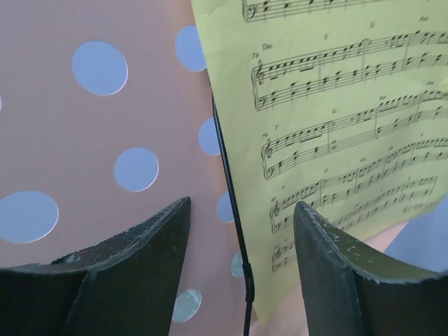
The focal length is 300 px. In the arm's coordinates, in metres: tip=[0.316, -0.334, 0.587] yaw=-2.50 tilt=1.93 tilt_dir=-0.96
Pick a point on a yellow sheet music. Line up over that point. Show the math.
Yellow sheet music: pixel (366, 90)
Where the gripper would land: (255, 324)
Offset right in the image ≈ 0.077 m
Offset up in the image ≈ 0.065 m
Image right, in the arm's axes = (cos(yaw), sin(yaw)) = (cos(-2.50), sin(-2.50)) = (-0.801, -0.598)
Image up, in the arm's axes = (-sin(yaw), cos(yaw)) = (0.598, -0.801)
Move = offset right × image right + offset up × image up = 0.077 × (-0.801, -0.598) + 0.065 × (0.598, -0.801) = (-0.023, -0.098) m
Target = tip + move = (0.316, -0.334) + (-0.023, -0.098) = (0.293, -0.432) m
Length of the move = √((-0.023)² + (-0.098)²) = 0.101 m
Already lined up (within 0.02 m)? 0.101 ≥ 0.02, so no
